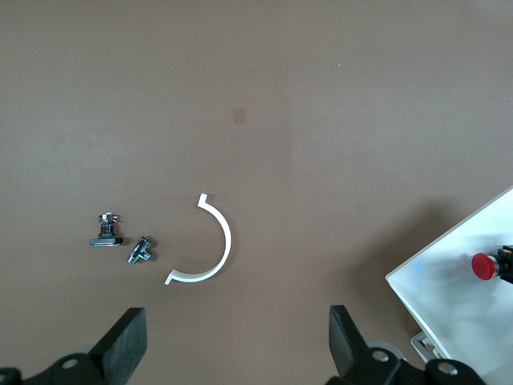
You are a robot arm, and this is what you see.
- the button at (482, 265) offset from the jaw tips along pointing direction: 11.2 inches
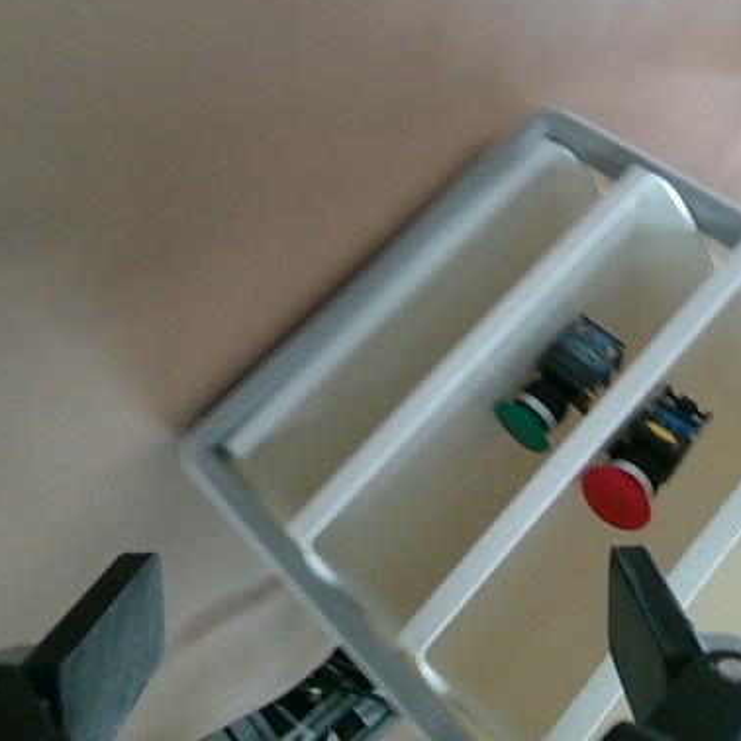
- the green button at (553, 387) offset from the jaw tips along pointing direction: 9.7 inches
